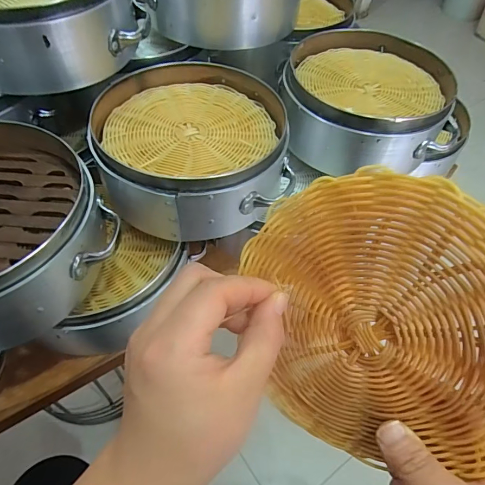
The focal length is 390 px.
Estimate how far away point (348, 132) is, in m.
0.438
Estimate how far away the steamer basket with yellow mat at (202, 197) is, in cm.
42.4
